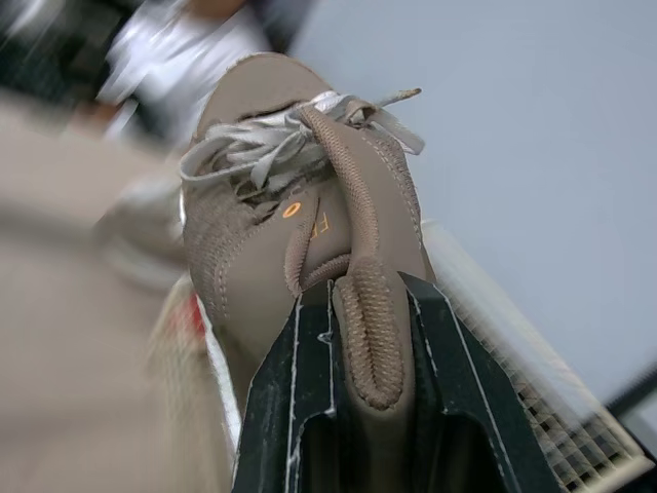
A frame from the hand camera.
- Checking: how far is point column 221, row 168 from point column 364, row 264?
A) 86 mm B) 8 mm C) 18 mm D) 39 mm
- A)
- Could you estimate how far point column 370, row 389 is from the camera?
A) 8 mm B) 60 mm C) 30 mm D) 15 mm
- B)
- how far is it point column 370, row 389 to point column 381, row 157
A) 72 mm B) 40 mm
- A)
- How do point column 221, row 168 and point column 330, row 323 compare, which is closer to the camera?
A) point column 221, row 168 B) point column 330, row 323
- B)
